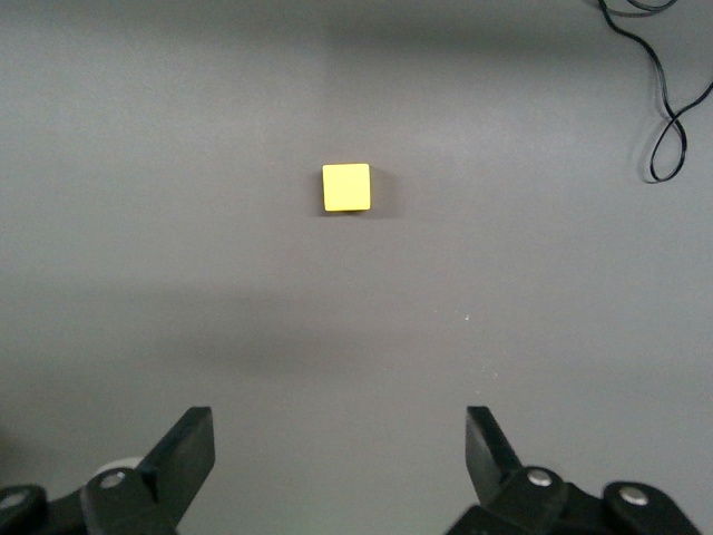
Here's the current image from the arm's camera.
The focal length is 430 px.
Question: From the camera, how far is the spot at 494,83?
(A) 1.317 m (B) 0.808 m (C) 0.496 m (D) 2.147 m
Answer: C

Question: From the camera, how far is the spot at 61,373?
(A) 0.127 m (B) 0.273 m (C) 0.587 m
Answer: C

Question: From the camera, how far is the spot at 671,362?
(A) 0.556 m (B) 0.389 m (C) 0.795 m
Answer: A

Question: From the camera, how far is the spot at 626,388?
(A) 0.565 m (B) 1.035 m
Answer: A

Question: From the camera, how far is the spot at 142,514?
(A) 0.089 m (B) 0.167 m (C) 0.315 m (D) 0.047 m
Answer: A

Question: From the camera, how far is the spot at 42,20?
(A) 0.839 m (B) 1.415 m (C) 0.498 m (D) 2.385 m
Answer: C

